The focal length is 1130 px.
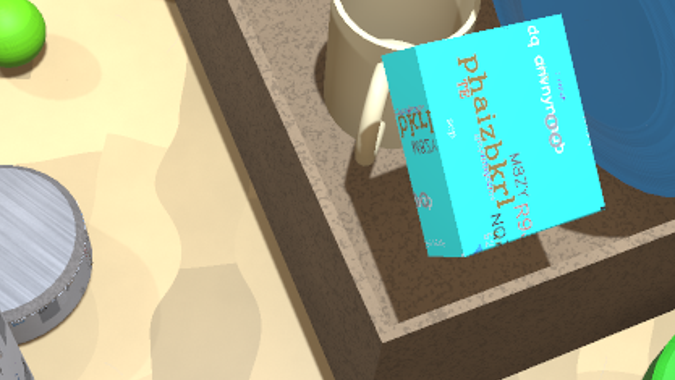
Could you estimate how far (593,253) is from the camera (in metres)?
0.46

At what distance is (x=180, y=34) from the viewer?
2.126 feet

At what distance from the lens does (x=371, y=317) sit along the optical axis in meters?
0.44

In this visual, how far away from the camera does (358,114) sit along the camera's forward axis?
0.59m

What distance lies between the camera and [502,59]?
1.544 ft

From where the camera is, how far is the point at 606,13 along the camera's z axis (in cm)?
60.8

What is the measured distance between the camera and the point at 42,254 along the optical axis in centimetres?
53.8
